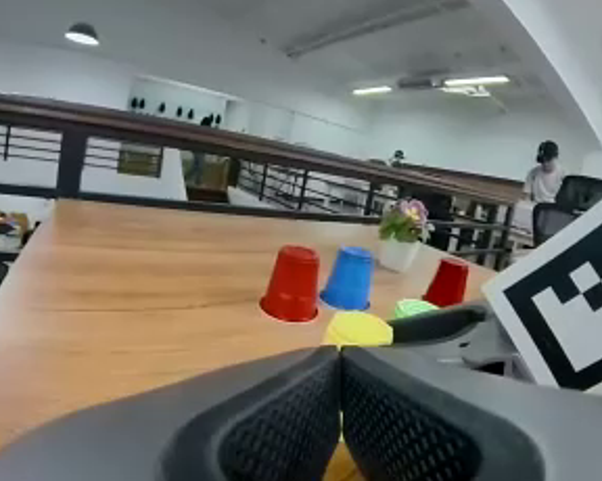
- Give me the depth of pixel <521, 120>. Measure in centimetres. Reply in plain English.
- In this image, the depth of pixel <521, 120> is roughly 458.7 centimetres.
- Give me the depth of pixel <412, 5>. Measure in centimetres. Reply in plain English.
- In this image, the depth of pixel <412, 5> is roughly 333.6 centimetres.
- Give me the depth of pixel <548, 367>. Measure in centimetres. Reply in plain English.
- In this image, the depth of pixel <548, 367> is roughly 9.7 centimetres.
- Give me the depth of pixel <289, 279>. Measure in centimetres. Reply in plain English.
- In this image, the depth of pixel <289, 279> is roughly 36.3 centimetres.
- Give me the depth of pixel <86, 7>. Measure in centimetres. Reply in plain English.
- In this image, the depth of pixel <86, 7> is roughly 395.2 centimetres.
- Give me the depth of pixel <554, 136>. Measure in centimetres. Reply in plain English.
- In this image, the depth of pixel <554, 136> is roughly 423.3 centimetres.
